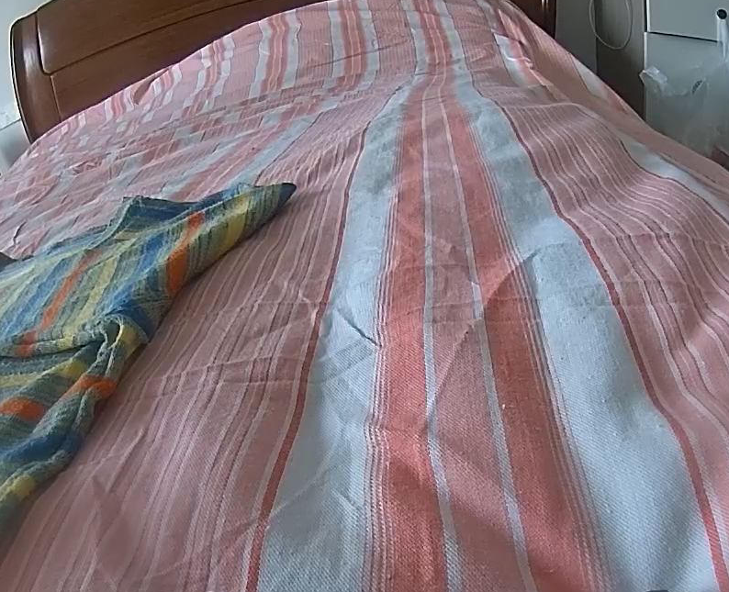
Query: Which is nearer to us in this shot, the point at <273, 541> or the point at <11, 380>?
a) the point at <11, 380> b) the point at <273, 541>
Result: b)
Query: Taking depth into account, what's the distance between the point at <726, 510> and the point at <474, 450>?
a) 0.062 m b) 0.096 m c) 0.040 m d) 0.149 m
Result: a)
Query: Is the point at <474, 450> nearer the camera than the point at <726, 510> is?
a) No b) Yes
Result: a)
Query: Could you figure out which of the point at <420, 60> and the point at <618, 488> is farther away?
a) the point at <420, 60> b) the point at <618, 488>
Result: a)
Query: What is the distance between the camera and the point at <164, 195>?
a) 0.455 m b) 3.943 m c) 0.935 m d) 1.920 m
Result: a)
